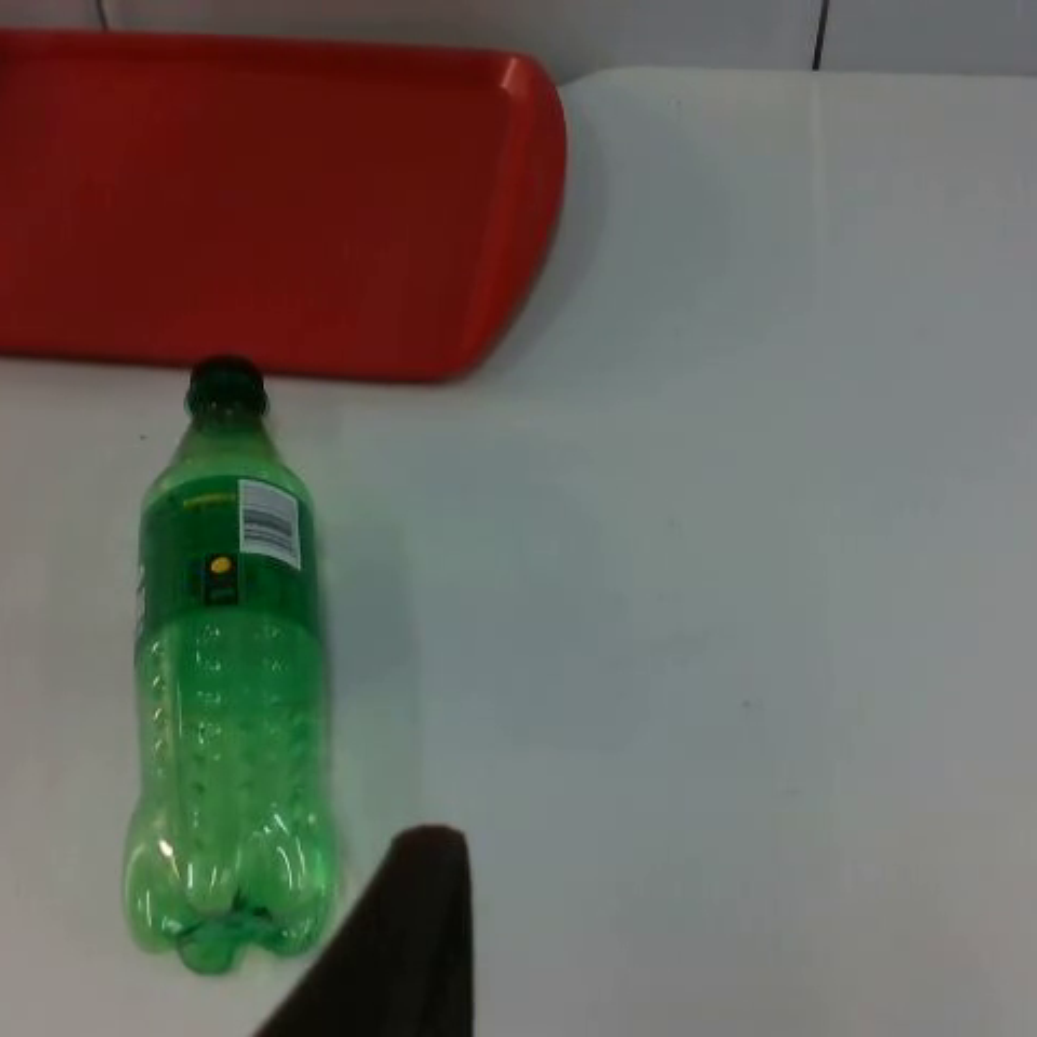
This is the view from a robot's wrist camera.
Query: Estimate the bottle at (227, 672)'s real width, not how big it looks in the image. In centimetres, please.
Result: 6.1 centimetres.
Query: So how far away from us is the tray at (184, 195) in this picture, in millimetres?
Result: 662 millimetres.
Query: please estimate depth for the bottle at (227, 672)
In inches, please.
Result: 16.1 inches.
